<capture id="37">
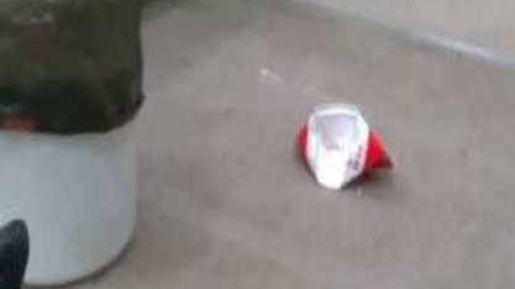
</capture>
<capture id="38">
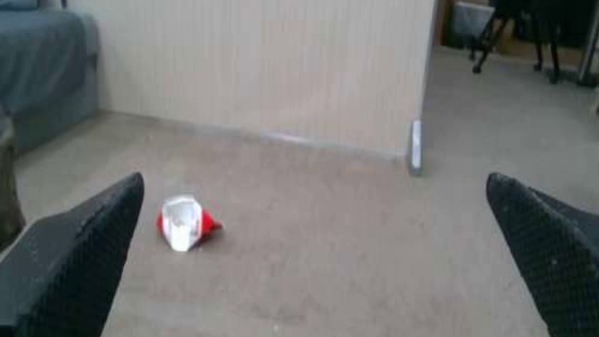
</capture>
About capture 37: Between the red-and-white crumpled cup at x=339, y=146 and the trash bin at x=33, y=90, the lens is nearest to the trash bin.
